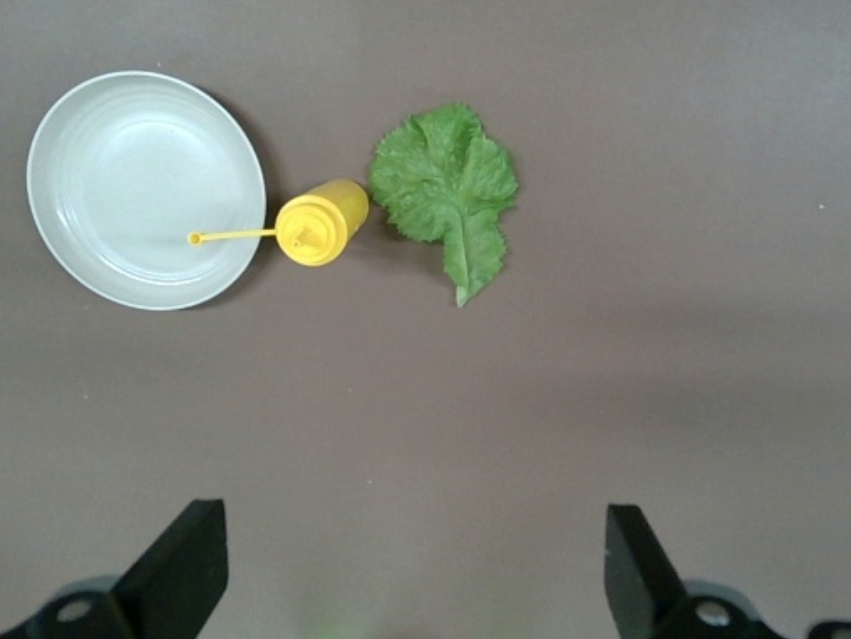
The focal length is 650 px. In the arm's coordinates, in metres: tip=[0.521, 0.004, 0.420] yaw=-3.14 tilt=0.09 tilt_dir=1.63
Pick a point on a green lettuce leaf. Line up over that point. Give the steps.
Green lettuce leaf: at (444, 180)
Going straight down, the gripper lands at: (445, 255)
Error right in the image ≈ 0.000 m
Error up in the image ≈ 0.064 m
Image right, in the arm's axes = (cos(yaw), sin(yaw)) = (cos(-3.14), sin(-3.14)) = (-1.000, -0.002)
Image up, in the arm's axes = (-sin(yaw), cos(yaw)) = (0.002, -1.000)
Move = error right × image right + error up × image up = 0.000 × (-1.000, -0.002) + 0.064 × (0.002, -1.000) = (0.000, -0.064) m
New position = tip + move = (0.521, 0.004) + (0.000, -0.064) = (0.521, -0.060) m
Distance to move = √(0.000² + (-0.064)²) = 0.064 m
Already lined up (within 0.02 m)? 0.064 ≥ 0.02, so no
